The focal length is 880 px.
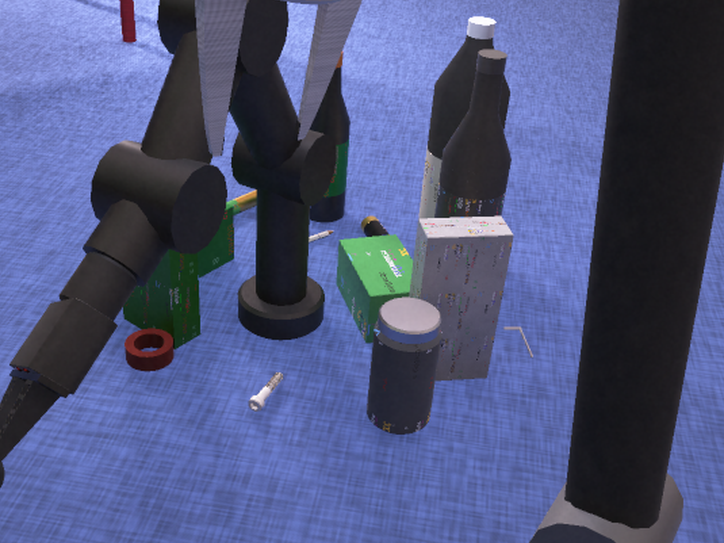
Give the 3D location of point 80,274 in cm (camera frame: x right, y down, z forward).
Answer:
(-21.8, 0.2, 66.9)

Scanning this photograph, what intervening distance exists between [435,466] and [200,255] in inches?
15.91

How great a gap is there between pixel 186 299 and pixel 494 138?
1.222 ft

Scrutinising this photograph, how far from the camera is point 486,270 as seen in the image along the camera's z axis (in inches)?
34.07

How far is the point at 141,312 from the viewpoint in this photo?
95.7cm

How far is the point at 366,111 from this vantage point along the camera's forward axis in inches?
61.47

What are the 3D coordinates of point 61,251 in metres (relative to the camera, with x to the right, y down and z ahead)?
(-0.382, -0.026, 1.099)

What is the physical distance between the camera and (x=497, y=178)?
3.146ft

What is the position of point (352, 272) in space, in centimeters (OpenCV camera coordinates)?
(-1.1, 0.2, 100.3)

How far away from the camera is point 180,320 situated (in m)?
0.93

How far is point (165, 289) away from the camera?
90.9 centimetres

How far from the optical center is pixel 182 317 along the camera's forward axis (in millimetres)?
934

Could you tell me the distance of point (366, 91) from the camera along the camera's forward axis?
1.65m

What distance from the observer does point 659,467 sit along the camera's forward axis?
0.53m
